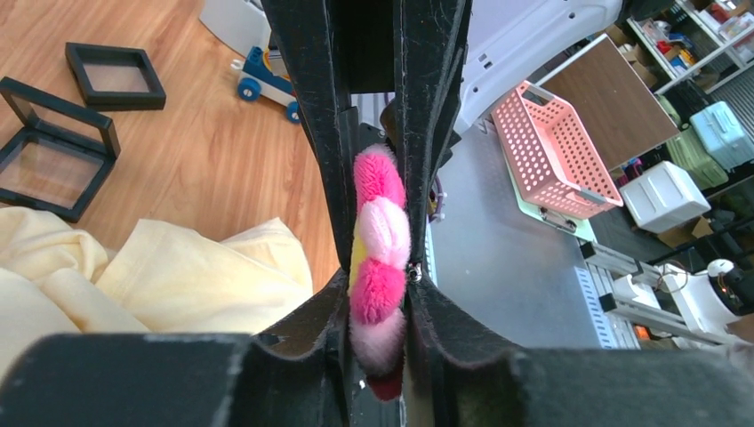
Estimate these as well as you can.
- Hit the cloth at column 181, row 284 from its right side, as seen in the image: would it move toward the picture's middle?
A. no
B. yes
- A
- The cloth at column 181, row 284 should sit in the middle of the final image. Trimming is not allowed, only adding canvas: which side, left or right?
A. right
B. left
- B
